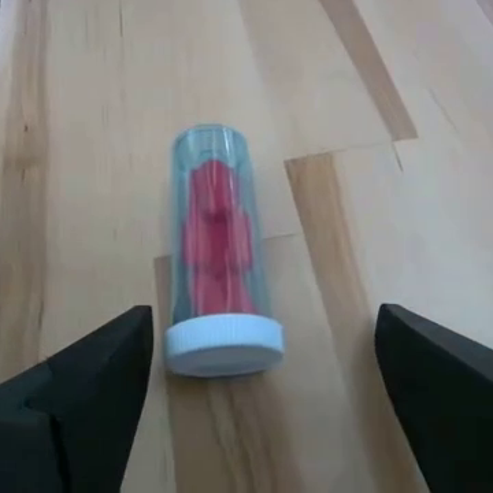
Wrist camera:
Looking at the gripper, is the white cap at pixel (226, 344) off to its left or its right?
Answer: Left.
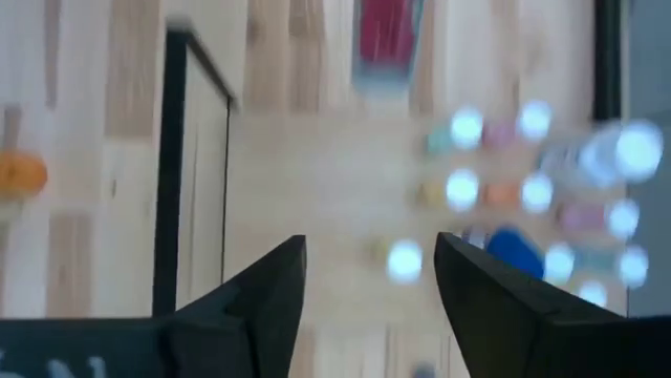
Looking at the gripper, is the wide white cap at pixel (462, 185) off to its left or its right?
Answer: Right.
